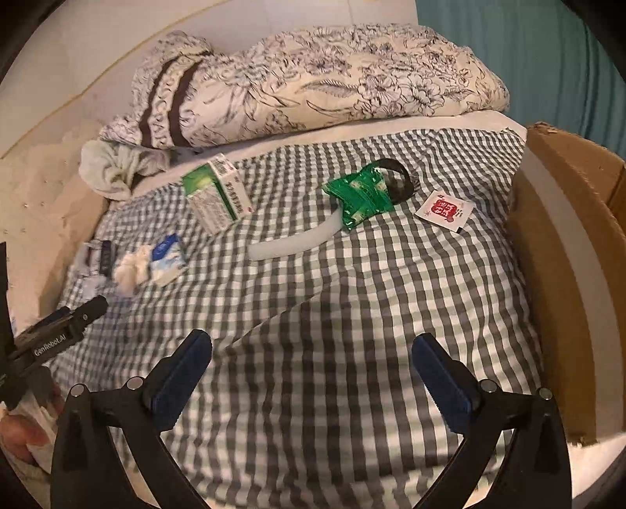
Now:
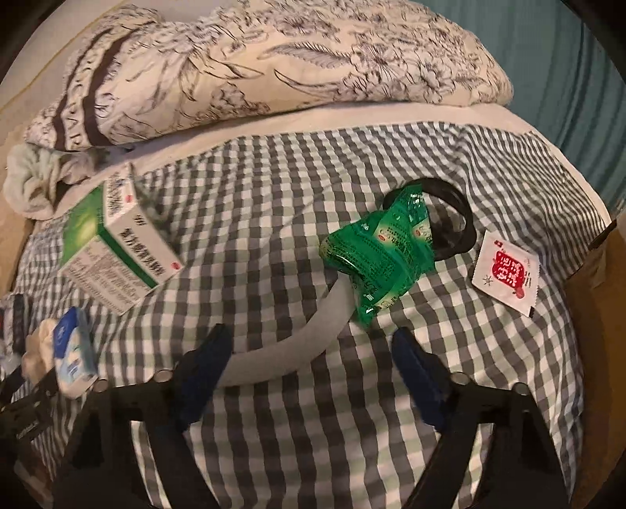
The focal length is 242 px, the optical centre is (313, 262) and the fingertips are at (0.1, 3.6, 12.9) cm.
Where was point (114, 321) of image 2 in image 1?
[204, 240]
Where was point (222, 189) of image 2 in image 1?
[276, 175]
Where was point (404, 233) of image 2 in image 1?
[367, 185]
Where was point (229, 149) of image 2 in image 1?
[280, 153]
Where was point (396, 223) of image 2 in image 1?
[363, 180]
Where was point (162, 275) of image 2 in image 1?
[241, 214]
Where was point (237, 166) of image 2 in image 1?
[285, 162]
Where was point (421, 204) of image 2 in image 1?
[378, 172]
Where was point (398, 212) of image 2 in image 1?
[364, 175]
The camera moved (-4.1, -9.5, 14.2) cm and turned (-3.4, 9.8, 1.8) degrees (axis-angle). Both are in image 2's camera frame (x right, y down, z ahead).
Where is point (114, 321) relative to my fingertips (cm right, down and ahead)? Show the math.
Match in image 1: (204, 240)
Lens distortion: too large to triangulate
Depth by eye ≈ 15.4 cm
Right of the camera ≈ -17.4 cm
Down from the camera ≈ 5.2 cm
Offset = (right, down, depth) − fingertips = (-17.4, 5.2, 15.4) − (0.1, 3.6, 12.9) = (-17.5, 1.6, 2.5) cm
Would closing now pinch that exact spot? no
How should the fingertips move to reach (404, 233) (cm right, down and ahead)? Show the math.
Match in image 1: (367, 185)
Lens distortion: small
Corrected for the turn = (367, 185) rotated by (3.4, -9.8, -1.8) degrees = (323, 170)
Disparity in x = 323 − 404 = -81 px
Pixels from centre = 323 − 313 = 10 px
Depth = (focal length × move right − pixels from centre × move ahead) ÷ disparity = (242 × (-4.1) − 10 × 14.2) ÷ (-81) = (-992.2 − 142) ÷ (-81) = -1134.2 ÷ (-81) = 14.0 cm
Right of the camera ≈ 5.6 cm
Down from the camera ≈ -1.8 cm
Offset = (right, down, depth) − fingertips = (5.6, -1.8, 14.0) − (0.1, 3.6, 12.9) = (5.5, -5.4, 1.1) cm
Would closing now pinch that exact spot? no
